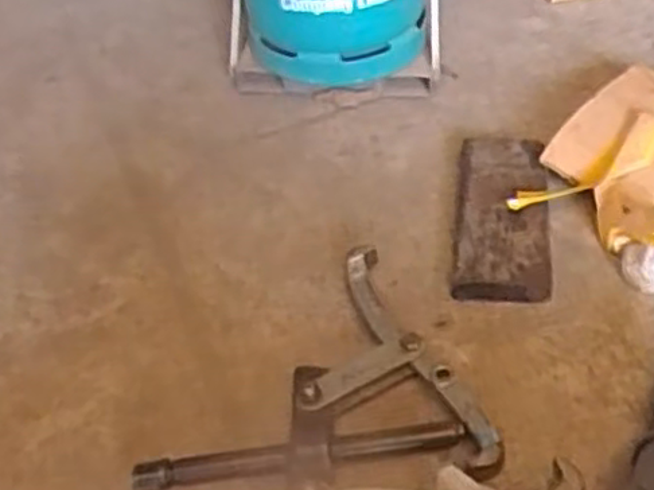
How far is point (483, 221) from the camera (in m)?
1.125
